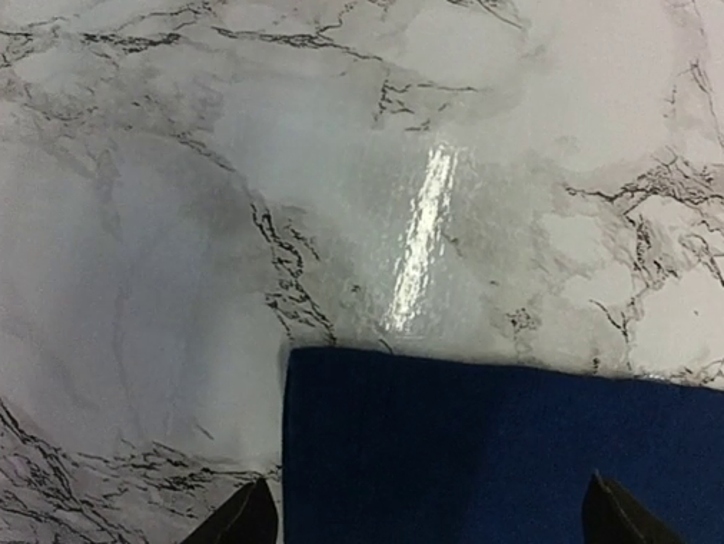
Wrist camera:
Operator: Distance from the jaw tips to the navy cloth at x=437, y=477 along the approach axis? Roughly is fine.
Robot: 3 cm
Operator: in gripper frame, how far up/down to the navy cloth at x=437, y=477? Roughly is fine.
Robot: down by 3 cm
